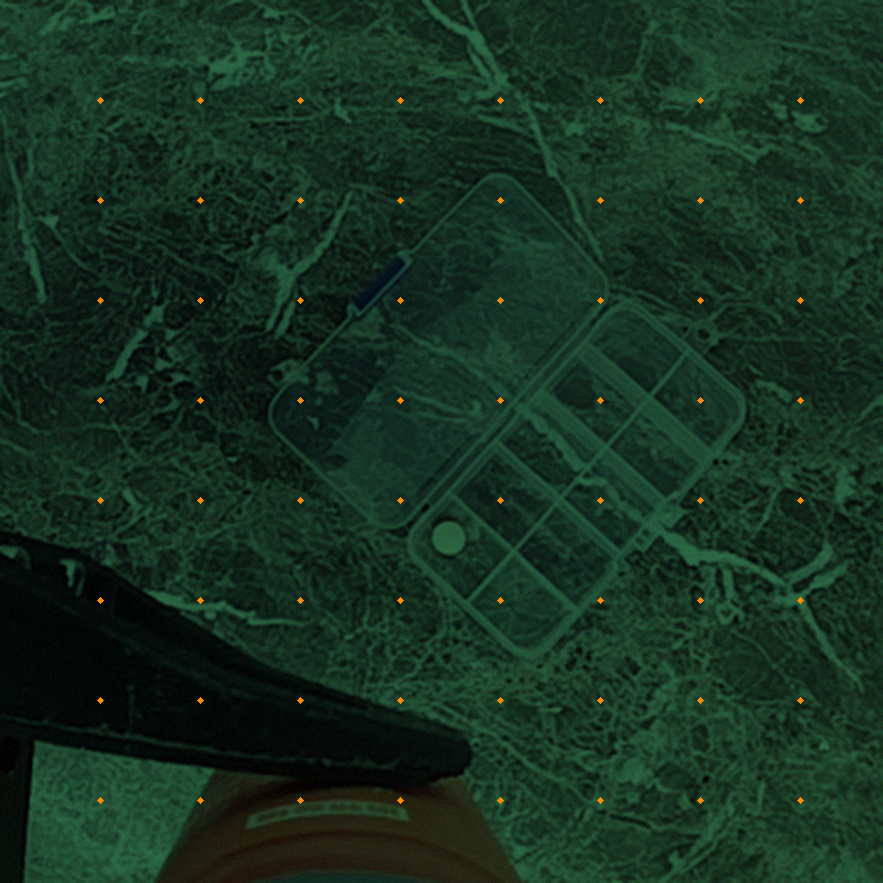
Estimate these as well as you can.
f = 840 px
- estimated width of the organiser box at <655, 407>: 141 millimetres
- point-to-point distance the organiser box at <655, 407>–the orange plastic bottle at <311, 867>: 273 millimetres
